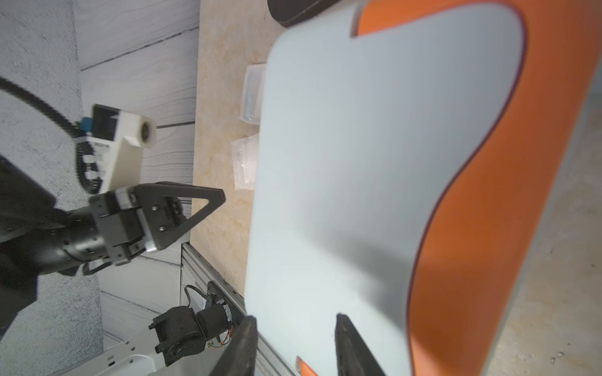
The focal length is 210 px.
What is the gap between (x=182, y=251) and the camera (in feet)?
2.25

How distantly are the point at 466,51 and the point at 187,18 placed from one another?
712mm

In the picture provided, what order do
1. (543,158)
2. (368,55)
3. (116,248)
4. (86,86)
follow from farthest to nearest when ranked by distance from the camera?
1. (86,86)
2. (116,248)
3. (368,55)
4. (543,158)

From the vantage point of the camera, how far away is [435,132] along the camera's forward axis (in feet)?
0.26

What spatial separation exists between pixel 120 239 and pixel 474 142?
25.6cm

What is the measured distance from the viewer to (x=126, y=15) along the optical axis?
58.7 cm

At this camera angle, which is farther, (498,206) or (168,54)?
(168,54)

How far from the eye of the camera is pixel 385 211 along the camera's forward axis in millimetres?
98

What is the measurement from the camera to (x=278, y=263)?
0.505ft

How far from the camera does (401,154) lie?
0.09 m

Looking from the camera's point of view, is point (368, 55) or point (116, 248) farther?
point (116, 248)

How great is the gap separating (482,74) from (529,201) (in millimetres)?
41

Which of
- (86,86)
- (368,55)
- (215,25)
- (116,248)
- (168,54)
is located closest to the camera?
(368,55)

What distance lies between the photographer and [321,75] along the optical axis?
0.11 m

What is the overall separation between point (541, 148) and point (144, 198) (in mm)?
269

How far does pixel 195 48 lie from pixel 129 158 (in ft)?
1.72

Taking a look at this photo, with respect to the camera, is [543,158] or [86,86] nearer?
[543,158]

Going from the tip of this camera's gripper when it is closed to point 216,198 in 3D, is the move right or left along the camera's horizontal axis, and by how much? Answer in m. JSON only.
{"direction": "left", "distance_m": 0.094}

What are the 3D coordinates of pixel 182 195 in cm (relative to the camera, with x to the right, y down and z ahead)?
(-12.6, 0.0, 23.0)

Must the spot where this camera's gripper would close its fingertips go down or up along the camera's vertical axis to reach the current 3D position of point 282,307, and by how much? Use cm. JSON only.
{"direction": "down", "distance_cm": 2.7}

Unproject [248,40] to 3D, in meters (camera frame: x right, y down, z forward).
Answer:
(-0.098, -0.288, 0.419)

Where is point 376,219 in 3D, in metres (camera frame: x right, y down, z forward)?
(0.038, 0.011, 0.101)

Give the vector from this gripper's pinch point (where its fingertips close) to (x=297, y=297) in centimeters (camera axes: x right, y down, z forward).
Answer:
(-0.1, 1.5, 5.0)

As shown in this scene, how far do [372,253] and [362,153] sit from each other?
47 mm

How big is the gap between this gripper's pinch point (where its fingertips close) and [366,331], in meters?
0.04

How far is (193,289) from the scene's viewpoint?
547 mm

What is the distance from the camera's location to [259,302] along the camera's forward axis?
0.575 ft
